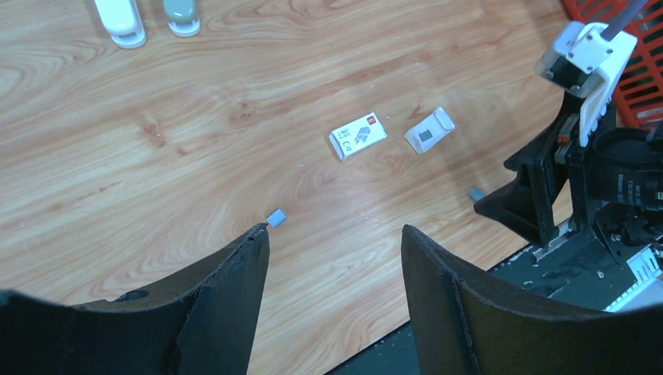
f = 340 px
- the small white box at pixel (362, 133) left-right relation to gripper: right
- the small white box at pixel (362, 133) distance along gripper axis (centimetres): 19.2
